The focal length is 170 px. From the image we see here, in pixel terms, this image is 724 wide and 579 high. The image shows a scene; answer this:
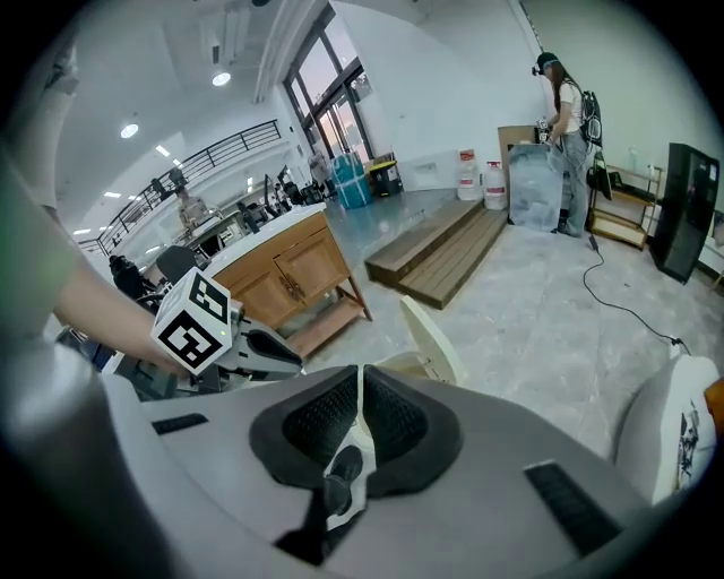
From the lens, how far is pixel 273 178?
5.558 metres

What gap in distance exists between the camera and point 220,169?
401.5 centimetres

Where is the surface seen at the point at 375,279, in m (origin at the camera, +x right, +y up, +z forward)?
(0.096, 0.053, 1.462)

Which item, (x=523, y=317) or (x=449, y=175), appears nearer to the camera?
(x=523, y=317)

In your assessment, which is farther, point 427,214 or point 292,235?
point 427,214

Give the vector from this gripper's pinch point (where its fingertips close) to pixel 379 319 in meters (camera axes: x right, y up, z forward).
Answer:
(0.112, -0.169, 1.020)

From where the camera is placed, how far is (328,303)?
1322 millimetres

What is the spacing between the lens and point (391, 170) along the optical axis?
2514mm

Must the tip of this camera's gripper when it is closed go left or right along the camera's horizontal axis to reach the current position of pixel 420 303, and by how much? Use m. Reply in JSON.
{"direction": "right", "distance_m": 0.383}

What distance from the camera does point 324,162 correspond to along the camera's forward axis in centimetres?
447.8

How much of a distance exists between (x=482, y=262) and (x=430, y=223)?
2.077 ft

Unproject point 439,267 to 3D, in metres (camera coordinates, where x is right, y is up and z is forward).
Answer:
(0.541, 0.133, 1.168)

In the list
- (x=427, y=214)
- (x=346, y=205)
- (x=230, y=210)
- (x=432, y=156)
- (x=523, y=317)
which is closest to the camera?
(x=523, y=317)

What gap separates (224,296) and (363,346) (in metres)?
0.913

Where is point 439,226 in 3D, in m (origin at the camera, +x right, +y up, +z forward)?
(0.686, 0.538, 1.441)

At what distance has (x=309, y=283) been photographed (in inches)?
30.68

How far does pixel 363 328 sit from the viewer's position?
3.645ft

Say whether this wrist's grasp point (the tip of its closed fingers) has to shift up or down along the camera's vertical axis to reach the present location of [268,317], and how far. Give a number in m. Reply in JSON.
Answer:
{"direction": "down", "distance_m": 0.087}

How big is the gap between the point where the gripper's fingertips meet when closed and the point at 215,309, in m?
0.160

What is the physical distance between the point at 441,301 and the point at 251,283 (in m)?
0.971

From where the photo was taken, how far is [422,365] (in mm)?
434

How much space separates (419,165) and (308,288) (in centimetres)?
256.4

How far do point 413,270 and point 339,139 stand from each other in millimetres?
4453

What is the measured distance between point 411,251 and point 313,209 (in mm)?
822

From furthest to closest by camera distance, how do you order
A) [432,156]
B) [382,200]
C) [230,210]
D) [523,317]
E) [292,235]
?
1. [230,210]
2. [382,200]
3. [432,156]
4. [523,317]
5. [292,235]

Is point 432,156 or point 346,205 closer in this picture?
point 432,156

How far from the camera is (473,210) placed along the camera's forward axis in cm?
159.0
